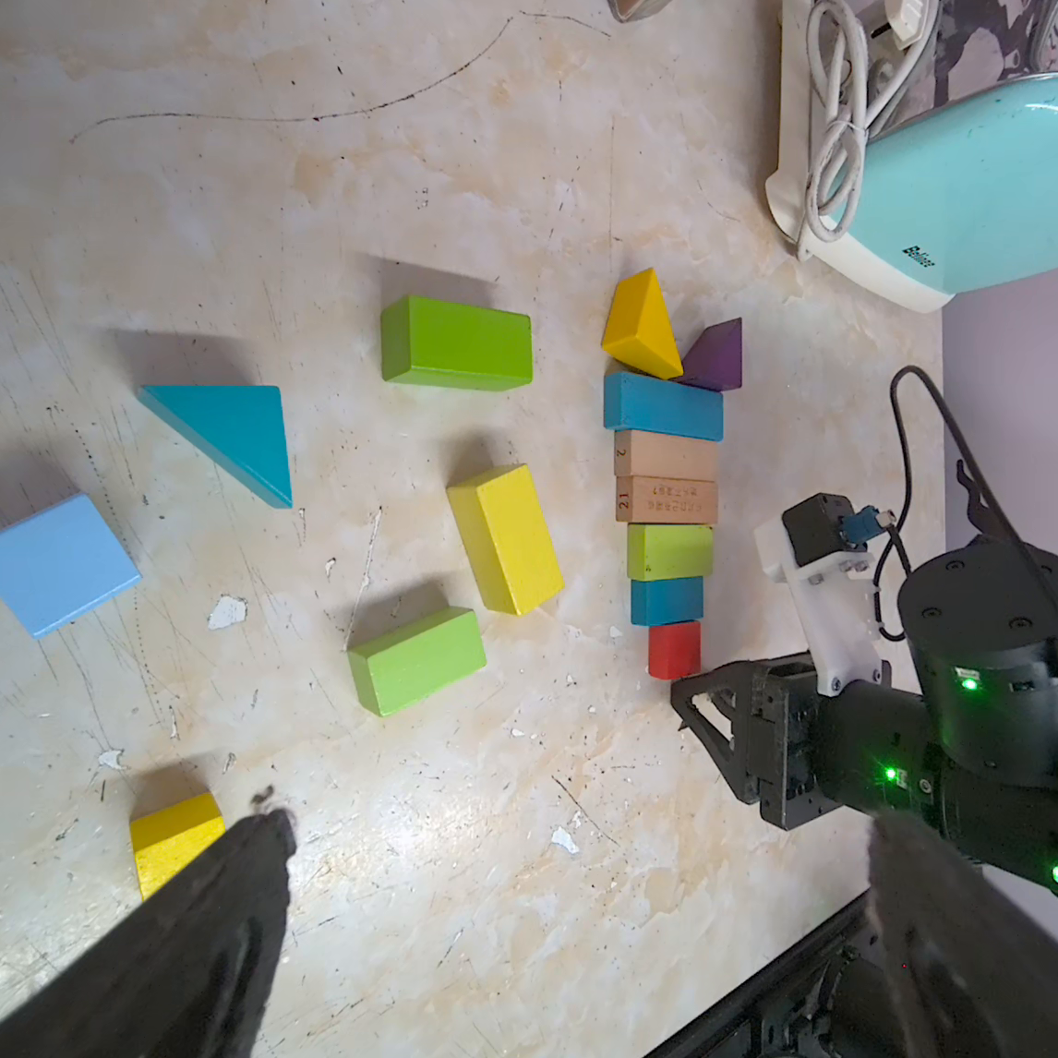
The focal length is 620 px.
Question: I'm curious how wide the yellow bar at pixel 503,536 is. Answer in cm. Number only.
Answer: 3.9

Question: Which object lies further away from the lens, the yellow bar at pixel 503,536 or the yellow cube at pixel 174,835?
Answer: yellow bar

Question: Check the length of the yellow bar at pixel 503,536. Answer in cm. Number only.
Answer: 6.3

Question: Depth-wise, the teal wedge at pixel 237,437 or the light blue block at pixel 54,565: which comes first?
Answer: light blue block

